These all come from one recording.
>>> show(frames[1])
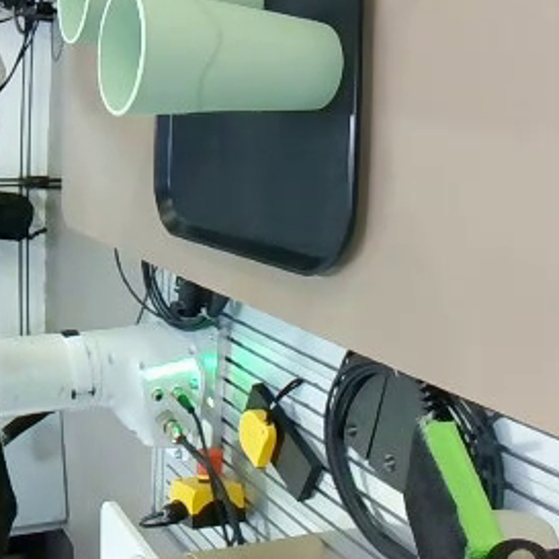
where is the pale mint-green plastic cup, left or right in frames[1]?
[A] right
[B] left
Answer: [B] left
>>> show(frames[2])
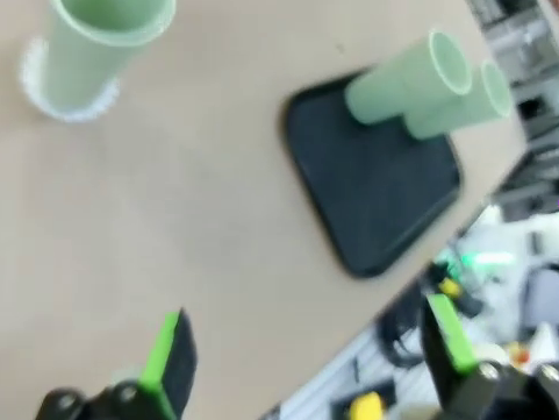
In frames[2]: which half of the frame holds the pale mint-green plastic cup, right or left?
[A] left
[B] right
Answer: [B] right
